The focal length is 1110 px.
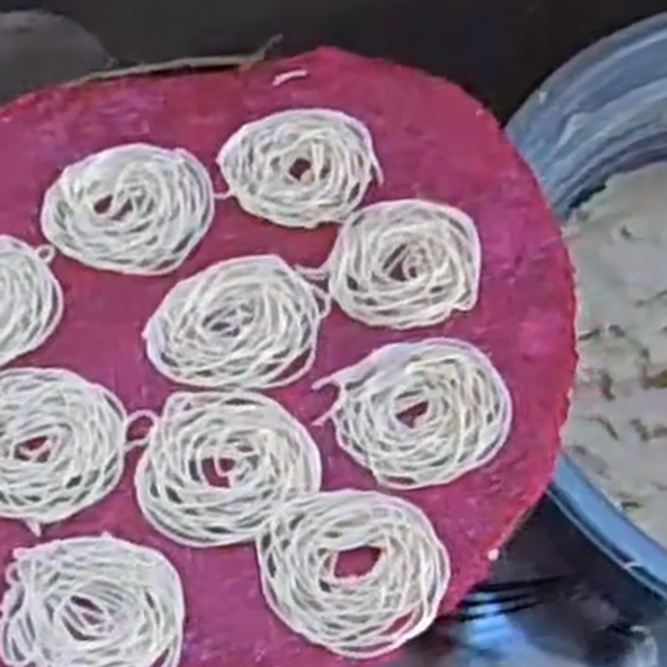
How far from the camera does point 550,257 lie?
0.537 m

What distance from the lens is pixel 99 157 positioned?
1.893ft

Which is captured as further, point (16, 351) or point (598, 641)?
point (598, 641)

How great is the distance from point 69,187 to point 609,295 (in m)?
0.331

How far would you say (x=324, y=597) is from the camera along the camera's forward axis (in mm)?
450

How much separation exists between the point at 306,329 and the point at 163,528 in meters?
0.117

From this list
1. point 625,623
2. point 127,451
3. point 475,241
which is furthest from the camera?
point 625,623

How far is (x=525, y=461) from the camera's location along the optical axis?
0.480 m

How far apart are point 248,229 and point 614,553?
238mm

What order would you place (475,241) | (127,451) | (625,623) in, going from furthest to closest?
(625,623)
(475,241)
(127,451)

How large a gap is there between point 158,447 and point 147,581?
2.52 inches

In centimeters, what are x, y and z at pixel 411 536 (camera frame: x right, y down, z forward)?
(3.3, 8.6, 45.9)

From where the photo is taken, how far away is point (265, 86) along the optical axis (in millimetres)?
601

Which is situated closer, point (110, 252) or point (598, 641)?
point (110, 252)

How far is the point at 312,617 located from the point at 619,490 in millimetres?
237

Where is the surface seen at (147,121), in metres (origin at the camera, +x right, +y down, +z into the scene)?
(-0.095, -0.108, 0.594)

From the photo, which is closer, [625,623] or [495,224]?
[495,224]

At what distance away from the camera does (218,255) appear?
549mm

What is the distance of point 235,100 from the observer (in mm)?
599

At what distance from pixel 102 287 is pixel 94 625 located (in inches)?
6.68

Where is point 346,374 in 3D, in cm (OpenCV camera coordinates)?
(0.6, 2.0, 51.0)

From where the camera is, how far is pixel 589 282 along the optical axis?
0.702m

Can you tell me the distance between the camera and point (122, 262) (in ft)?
1.800
